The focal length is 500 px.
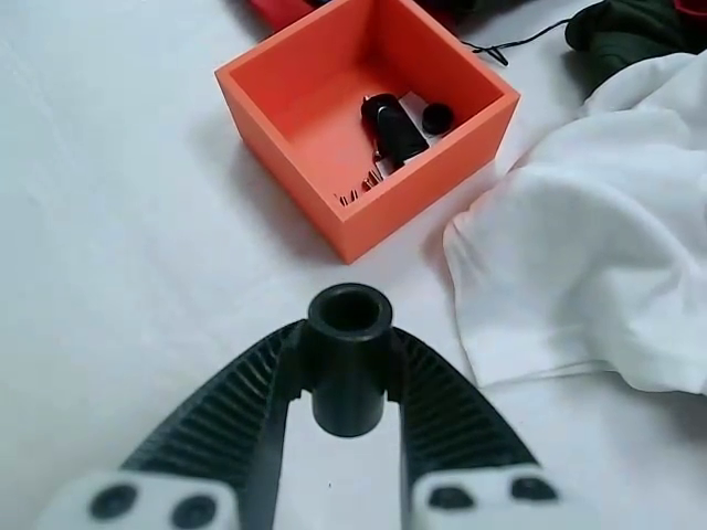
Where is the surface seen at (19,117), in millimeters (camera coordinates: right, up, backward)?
(-195, 84, -282)

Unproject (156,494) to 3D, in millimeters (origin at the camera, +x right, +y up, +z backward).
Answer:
(-30, -34, -74)

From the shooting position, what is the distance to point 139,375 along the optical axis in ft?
0.748

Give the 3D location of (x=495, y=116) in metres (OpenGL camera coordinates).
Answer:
(0.057, 0.064, -0.216)

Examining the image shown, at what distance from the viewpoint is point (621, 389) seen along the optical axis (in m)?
0.219

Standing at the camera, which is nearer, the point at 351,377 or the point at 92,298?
the point at 351,377

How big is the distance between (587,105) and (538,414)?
0.142m

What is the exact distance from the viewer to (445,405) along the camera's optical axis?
101mm

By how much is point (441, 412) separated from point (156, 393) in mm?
169

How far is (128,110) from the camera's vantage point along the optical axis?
0.920ft

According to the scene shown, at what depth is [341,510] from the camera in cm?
20.6

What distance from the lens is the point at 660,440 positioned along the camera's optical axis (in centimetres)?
21.1

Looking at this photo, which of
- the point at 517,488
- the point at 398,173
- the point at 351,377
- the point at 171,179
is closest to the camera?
the point at 517,488

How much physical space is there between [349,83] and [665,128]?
15.7 cm

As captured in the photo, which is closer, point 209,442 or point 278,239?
point 209,442

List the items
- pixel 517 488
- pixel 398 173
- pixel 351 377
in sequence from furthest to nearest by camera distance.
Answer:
pixel 398 173, pixel 351 377, pixel 517 488

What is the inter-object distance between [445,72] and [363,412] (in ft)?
0.582

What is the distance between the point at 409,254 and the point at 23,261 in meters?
0.193

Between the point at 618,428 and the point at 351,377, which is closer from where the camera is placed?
the point at 351,377

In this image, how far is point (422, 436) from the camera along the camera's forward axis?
9.2 centimetres

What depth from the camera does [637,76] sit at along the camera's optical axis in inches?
8.70

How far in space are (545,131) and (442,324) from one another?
0.120 meters

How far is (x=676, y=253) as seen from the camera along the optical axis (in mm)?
190
